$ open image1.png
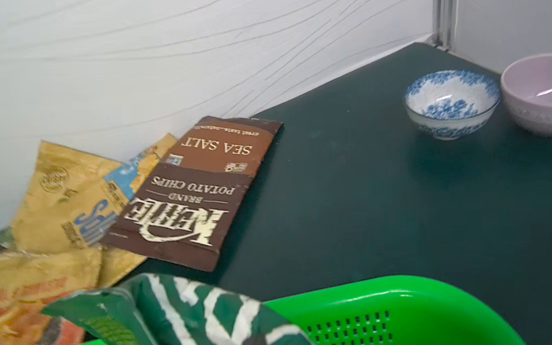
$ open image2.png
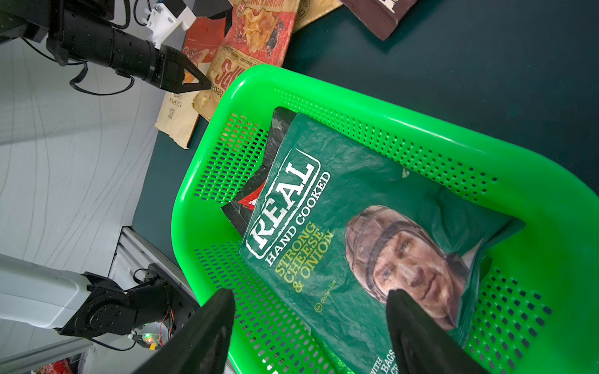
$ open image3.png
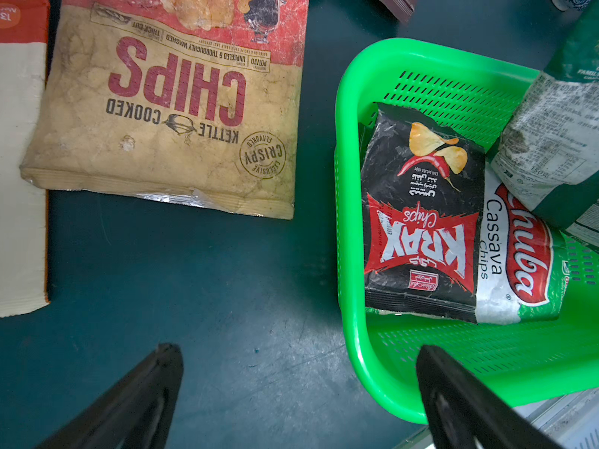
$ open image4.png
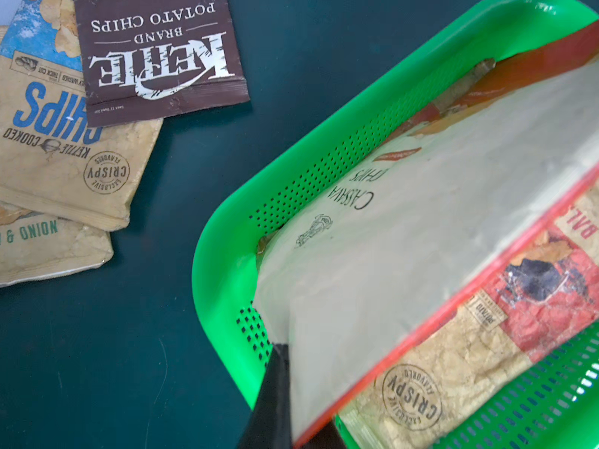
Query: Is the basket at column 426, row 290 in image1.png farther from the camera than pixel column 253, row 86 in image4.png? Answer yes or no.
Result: No
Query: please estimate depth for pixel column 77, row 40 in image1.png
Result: Approximately 508 millimetres
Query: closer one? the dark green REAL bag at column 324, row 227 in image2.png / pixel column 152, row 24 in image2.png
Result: The dark green REAL bag at column 324, row 227 in image2.png
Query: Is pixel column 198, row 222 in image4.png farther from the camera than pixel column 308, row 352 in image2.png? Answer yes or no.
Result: Yes
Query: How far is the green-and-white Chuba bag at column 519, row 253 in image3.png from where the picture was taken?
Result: Approximately 267 millimetres
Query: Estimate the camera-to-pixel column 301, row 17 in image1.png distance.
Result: Approximately 627 millimetres
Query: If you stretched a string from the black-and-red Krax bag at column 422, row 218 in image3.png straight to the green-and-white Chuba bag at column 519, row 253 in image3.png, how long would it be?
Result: Approximately 126 millimetres
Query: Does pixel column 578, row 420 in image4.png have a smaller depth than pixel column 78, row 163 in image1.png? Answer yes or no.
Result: Yes
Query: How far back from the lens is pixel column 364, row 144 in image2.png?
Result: Approximately 228 millimetres
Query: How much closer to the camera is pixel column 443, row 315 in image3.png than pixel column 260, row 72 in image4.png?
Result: 44 millimetres
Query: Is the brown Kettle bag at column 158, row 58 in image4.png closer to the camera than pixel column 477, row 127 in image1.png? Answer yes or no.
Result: Yes
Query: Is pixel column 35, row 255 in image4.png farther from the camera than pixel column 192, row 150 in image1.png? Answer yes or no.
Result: No
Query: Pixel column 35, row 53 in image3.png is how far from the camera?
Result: Approximately 199 millimetres
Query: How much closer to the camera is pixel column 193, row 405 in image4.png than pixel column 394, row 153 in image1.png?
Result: 241 millimetres
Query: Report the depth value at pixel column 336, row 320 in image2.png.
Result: Approximately 210 millimetres
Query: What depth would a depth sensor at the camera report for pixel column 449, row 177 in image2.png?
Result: Approximately 175 millimetres
